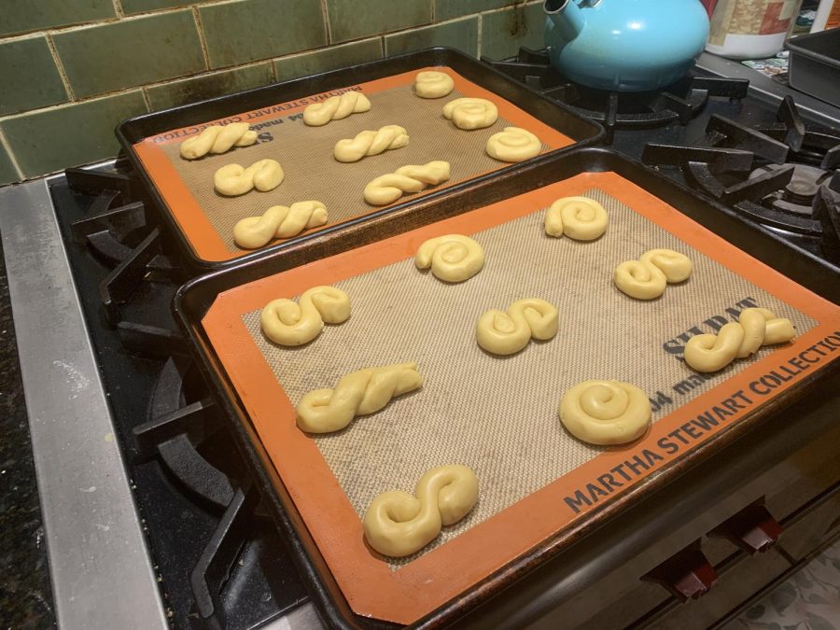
Input: How long is the twisted dough cookie located at <356, 397> in reality? Answer in mm.
Output: 91 millimeters
Input: Looking at this picture, how long is the silicone baking mat located at <317, 157>? Answer in mm.
Output: 395 millimeters
Input: Give the true size of the backsplash tile located at <130, 52> along its longest axis. Answer in mm.
Output: 135 millimeters
